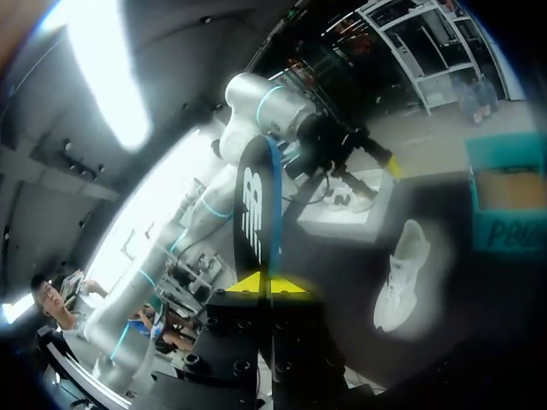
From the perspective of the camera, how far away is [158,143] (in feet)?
12.531

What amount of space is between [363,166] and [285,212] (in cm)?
165.0

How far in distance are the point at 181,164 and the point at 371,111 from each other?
468.1cm

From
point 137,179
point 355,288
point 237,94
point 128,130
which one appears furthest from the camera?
point 137,179

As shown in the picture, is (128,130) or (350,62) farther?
(350,62)

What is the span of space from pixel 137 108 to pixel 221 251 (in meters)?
1.724

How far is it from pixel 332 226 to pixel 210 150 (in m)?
4.471

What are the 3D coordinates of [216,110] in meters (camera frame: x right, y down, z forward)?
(-1.483, -2.769, 4.567)

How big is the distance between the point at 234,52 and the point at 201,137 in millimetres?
2415

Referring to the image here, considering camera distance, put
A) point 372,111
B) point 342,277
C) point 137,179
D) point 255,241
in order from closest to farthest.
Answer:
1. point 255,241
2. point 342,277
3. point 372,111
4. point 137,179

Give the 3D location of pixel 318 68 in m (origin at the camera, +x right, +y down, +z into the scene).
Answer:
(1.119, -3.039, 3.026)

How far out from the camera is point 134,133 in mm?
1616

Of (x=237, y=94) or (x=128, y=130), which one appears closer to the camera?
(x=237, y=94)

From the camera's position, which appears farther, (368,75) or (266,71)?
(266,71)

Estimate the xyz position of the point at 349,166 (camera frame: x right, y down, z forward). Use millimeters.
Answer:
(1252, -608, 2503)

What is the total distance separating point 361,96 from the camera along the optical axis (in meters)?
3.056

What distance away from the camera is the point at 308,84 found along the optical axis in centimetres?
271.8

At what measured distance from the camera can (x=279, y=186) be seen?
11.5 centimetres

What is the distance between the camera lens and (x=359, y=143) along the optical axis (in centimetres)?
26.6

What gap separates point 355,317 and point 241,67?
4846 millimetres

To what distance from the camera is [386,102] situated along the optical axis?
2.762 m

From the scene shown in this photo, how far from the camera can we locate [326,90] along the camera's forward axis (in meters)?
3.003

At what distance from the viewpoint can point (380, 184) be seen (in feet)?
1.843
